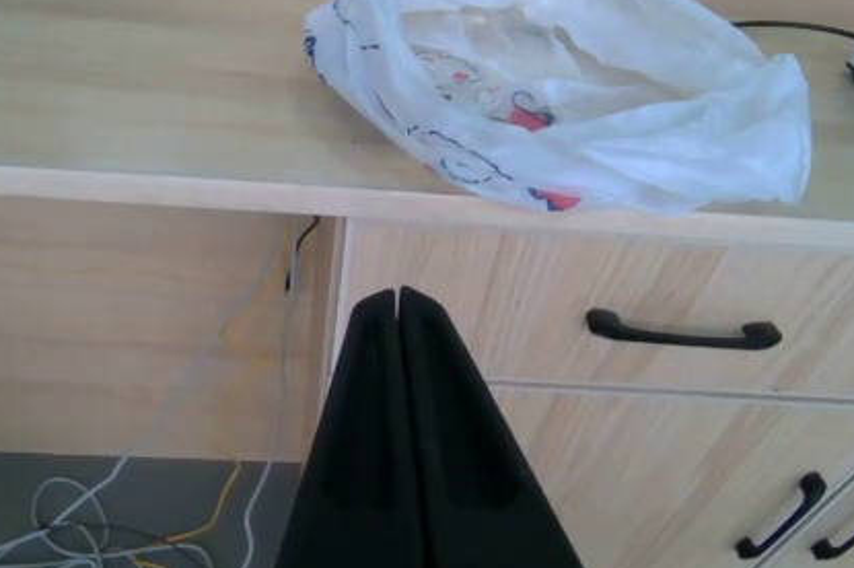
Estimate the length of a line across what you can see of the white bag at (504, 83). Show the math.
Physical span ≈ 24.4 cm
Endpoints: (328, 83), (805, 83)
Apparent span = 805 − 328 = 477 px
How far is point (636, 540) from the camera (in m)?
0.618
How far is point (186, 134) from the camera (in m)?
0.387
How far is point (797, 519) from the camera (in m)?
0.573
